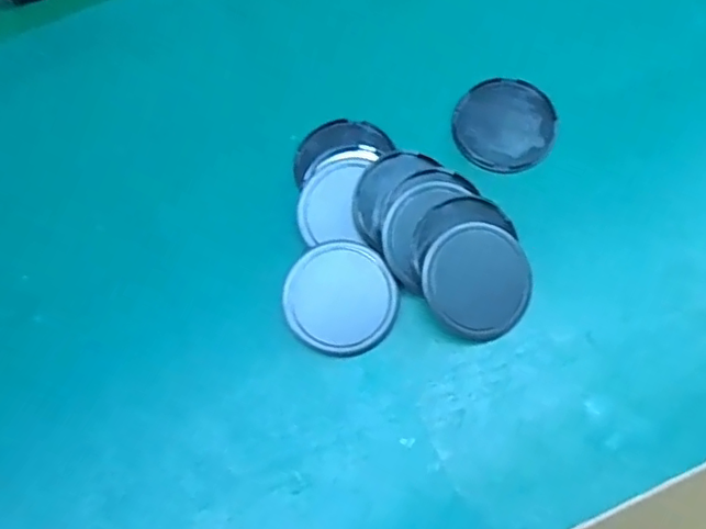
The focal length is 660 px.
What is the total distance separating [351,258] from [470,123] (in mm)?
93

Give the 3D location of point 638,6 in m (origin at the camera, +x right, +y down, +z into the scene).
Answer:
(0.164, -0.145, 0.379)

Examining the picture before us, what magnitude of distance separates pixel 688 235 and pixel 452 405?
0.146m

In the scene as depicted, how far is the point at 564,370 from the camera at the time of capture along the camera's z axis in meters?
0.288

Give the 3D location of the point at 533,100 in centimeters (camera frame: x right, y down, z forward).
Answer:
(9.2, -8.0, 33.2)

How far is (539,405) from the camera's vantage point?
0.929ft

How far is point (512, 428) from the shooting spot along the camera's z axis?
281mm

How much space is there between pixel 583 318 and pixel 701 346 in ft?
0.177

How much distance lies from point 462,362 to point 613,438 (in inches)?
2.83

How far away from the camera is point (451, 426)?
0.932 ft

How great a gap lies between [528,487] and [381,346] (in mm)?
88

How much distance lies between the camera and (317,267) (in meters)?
0.302

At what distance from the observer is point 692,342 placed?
291 millimetres

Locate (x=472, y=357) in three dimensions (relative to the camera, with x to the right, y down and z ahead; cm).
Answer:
(5.5, 4.3, 29.3)

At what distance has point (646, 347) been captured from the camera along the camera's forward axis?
29.2 centimetres

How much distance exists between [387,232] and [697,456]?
165 mm

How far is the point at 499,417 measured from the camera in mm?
284

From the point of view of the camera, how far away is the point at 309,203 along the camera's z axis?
1.021 feet
